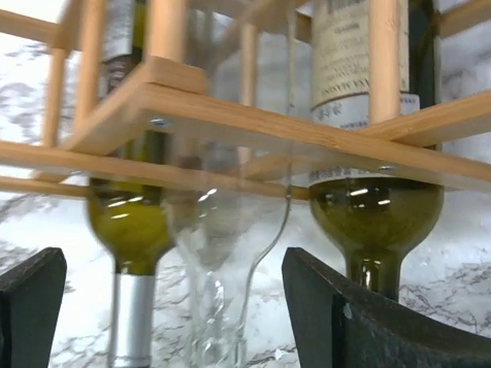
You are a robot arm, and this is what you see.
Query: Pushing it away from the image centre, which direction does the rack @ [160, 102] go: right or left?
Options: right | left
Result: left
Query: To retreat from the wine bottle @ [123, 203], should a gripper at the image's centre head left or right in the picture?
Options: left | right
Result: right
